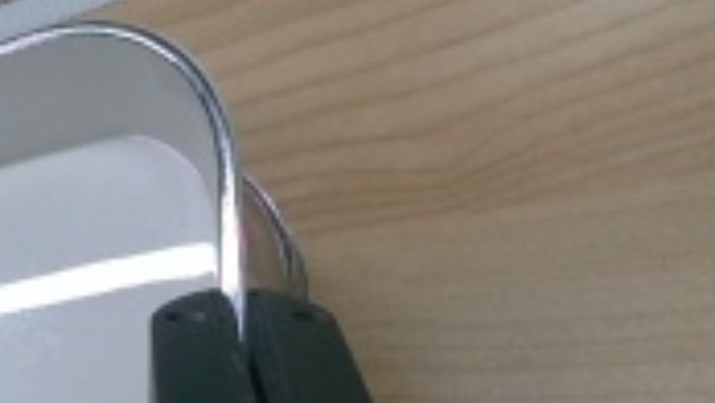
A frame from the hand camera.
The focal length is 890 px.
Checking: how far is the spot at pixel (392, 150) from my camera right now?
Answer:
6.7 inches.
Pick the nearer of the spot at pixel (417, 84) and the spot at pixel (133, 392).
Answer:
The spot at pixel (133, 392).
Camera-to-spot at pixel (343, 158) range?
Answer:
6.7 inches.
What's the distance to the spot at pixel (55, 252) from the camera position?
Answer:
6.3 inches.
Let me know the depth of the spot at pixel (400, 104).
Answer:
6.9 inches.
distance from camera to the spot at pixel (708, 191)?
Answer:
5.8 inches.
